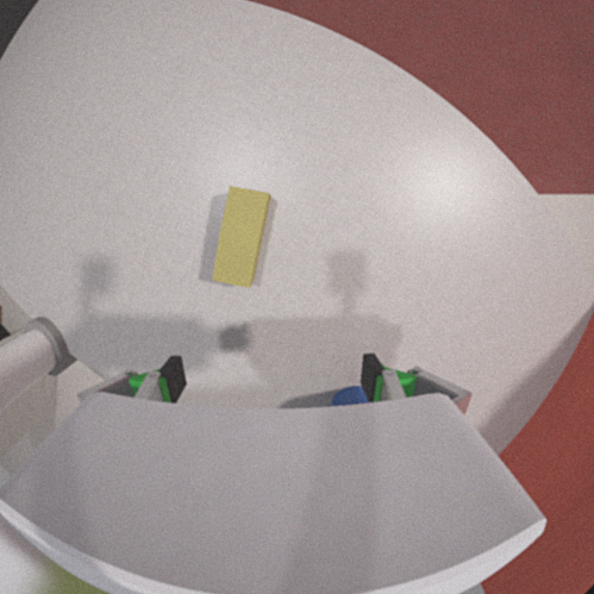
Query: For the block seen at (241, 236), what's the left/right correction for the gripper (meters)? Format: JSON Count right as positive.
Result: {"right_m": -0.029}
Query: Test item: indicate whether the spot at pixel (189, 12) is located left or right of the gripper. Format: JSON
Result: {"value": "left"}
Query: fingertips to the spot at pixel (352, 123) under 0.52 m? Format: JSON
Result: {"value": true}
Query: What is the distance that the fingertips are from the spot at pixel (144, 4) (meters)? Format: JSON
Result: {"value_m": 0.449}
Query: wrist cam: the block seen at (241, 236) above or below the jaws' center line, how far
Give it in meters. Format: JSON Count down as positive.
Result: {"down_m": -0.071}
